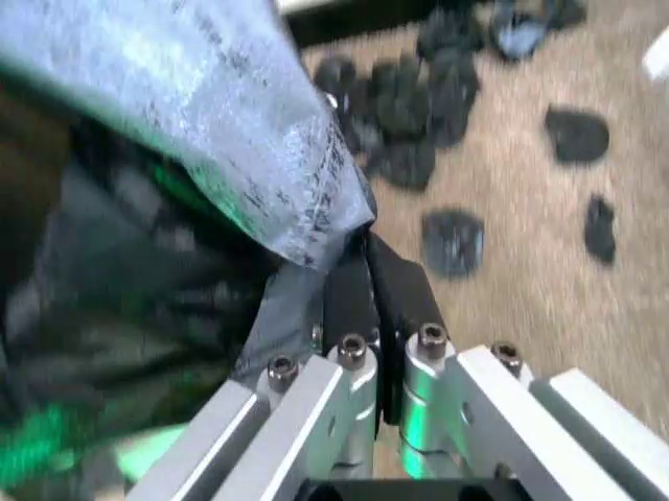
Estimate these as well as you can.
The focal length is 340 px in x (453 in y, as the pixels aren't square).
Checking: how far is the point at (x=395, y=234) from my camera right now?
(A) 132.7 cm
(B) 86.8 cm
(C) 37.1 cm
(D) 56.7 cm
C
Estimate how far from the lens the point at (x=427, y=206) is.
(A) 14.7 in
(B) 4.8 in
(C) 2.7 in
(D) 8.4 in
A
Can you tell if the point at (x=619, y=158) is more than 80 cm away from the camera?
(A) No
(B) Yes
A
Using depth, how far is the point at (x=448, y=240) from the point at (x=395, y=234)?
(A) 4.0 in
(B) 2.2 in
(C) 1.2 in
B
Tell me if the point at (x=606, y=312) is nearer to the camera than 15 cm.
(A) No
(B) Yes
A
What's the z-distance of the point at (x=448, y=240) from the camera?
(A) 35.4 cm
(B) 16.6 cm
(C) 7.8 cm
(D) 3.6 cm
A
